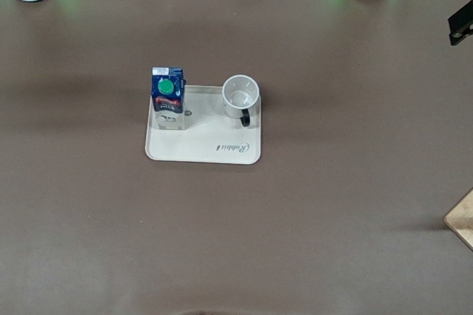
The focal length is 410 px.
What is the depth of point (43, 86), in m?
1.187
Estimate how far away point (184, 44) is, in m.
1.220
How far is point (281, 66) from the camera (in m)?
1.192
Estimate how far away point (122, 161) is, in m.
1.101
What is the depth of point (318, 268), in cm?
99.7
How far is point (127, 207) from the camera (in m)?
1.059
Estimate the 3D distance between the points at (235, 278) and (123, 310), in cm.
27.3
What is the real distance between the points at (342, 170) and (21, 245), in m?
0.839
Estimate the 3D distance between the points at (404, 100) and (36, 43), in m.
1.073
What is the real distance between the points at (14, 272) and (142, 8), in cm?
81.2
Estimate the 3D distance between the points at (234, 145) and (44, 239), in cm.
54.1
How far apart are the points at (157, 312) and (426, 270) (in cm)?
64.9
